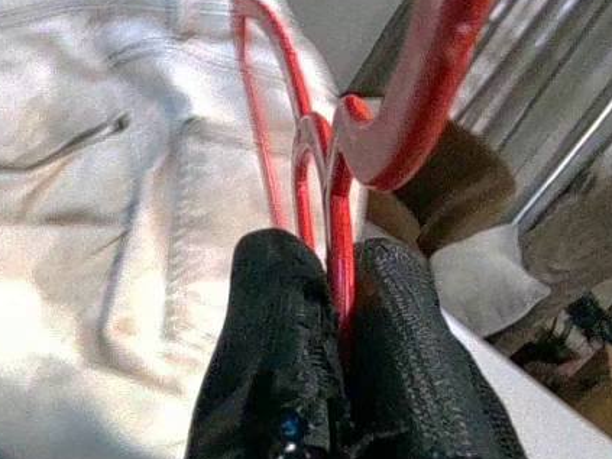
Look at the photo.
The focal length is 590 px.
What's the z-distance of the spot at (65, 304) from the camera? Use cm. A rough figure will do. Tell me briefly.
Relative to the camera, the spot at (65, 304) sits at a depth of 28 centimeters.
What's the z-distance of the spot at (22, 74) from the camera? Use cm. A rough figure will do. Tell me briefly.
Relative to the camera, the spot at (22, 74) sits at a depth of 31 centimeters.
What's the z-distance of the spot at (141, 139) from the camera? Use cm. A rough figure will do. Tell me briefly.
Relative to the camera, the spot at (141, 139) sits at a depth of 31 centimeters.
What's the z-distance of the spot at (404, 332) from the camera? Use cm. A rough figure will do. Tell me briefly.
Relative to the camera, the spot at (404, 332) sits at a depth of 7 centimeters.
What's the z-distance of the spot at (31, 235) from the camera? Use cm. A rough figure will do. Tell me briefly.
Relative to the camera, the spot at (31, 235) sits at a depth of 30 centimeters.
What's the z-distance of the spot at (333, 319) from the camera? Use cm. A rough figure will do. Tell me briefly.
Relative to the camera, the spot at (333, 319) sits at a depth of 7 centimeters.
